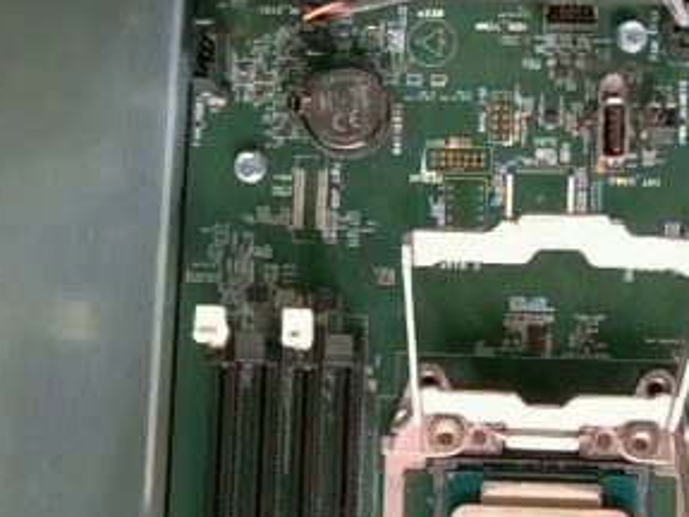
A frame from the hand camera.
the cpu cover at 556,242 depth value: 7 in
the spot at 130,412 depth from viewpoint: 9 in
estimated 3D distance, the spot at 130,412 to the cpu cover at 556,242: 4 in
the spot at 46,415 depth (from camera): 7 in
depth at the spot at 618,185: 9 in
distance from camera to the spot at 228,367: 9 in
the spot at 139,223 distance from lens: 9 in
